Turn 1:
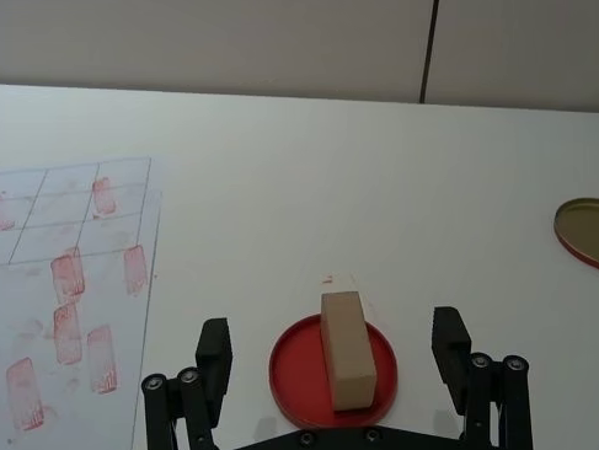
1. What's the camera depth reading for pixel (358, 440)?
Around 4.5 inches.
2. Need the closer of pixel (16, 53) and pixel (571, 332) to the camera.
Pixel (571, 332) is closer to the camera.
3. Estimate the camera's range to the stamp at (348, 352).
It's about 8.6 inches away.
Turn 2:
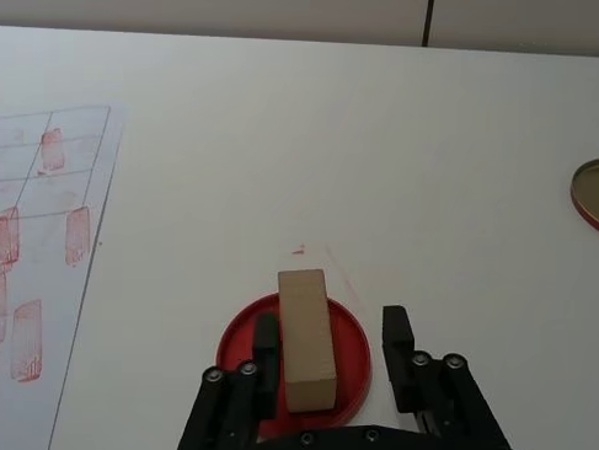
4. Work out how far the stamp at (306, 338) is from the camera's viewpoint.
About 7.2 inches from the camera.
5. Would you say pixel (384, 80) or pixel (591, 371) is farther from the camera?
Pixel (384, 80), it's more distant.
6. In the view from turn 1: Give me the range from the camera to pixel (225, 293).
That's 11.5 inches.
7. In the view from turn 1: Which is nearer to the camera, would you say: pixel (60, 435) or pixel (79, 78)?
Looks like pixel (60, 435).
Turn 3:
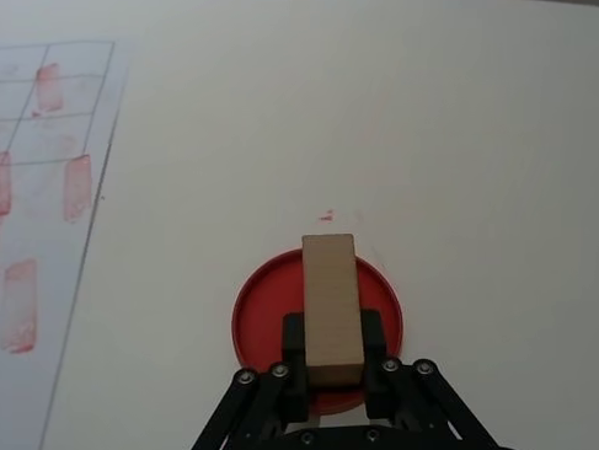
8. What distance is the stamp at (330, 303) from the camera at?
About 6.5 inches.
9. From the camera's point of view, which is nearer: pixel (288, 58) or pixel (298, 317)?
That's pixel (298, 317).
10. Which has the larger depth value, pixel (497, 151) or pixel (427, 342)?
My answer is pixel (497, 151).
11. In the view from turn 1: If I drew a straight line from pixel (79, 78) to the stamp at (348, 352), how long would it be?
Approximately 14.8 inches.
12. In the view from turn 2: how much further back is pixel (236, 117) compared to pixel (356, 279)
By about 3.0 inches.
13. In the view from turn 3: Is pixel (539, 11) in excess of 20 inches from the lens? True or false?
false
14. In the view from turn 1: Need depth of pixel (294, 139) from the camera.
Estimated at 15.2 inches.
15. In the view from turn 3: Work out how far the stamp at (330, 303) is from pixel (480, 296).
Approximately 3.1 inches.
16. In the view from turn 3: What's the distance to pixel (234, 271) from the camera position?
Depth: 8.4 inches.
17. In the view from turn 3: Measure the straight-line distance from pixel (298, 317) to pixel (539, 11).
My estimate is 10.5 inches.
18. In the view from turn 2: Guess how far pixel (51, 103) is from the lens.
The camera is 13.2 inches from pixel (51, 103).
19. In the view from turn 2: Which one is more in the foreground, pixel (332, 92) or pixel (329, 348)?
Pixel (329, 348) is nearer.
